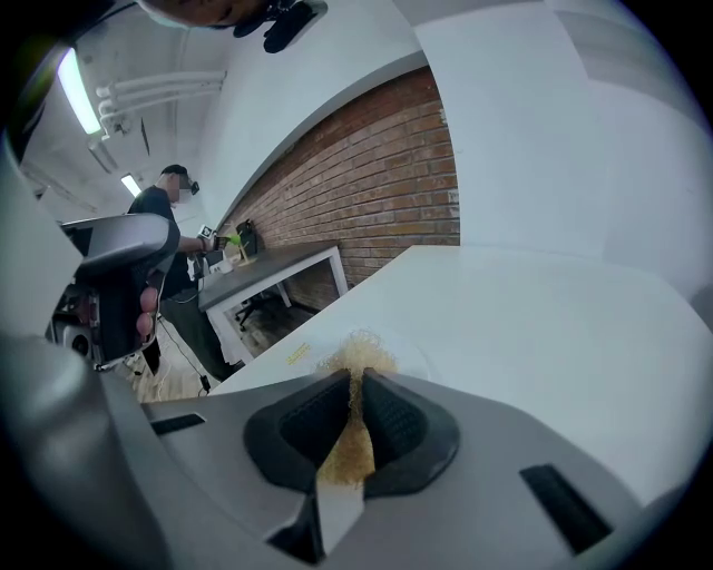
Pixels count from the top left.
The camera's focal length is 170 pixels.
The nearer to the camera, of point (x=309, y=292) and point (x=391, y=210), is point (x=391, y=210).
The distance from the camera to point (x=334, y=155) minus the distance to point (x=487, y=328) comes out to 55 cm.
In this image, the depth of point (x=479, y=232) is roughly 38 cm.
The distance between the lens and point (x=215, y=216) is 233 cm.
From where the picture was taken, point (x=241, y=265) is about 108 cm away.
